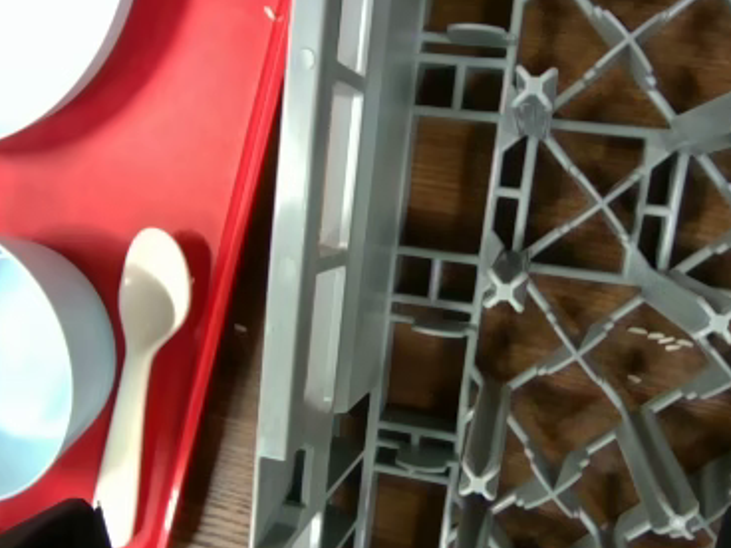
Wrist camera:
Out of the point at column 724, row 8 and the point at column 46, row 519, the one further from the camera is the point at column 724, row 8.
As the crow flies, the point at column 46, row 519 to the point at column 324, row 233 is 13.0 cm.
The real-world distance between the point at column 318, row 28 and the point at column 177, row 511 is approximately 22.3 cm.
Between the point at column 318, row 28 and the point at column 149, row 205, the one lying at greater depth is the point at column 149, row 205.
The vector from the point at column 724, row 8 to the point at column 149, row 205 has a length of 23.7 cm.
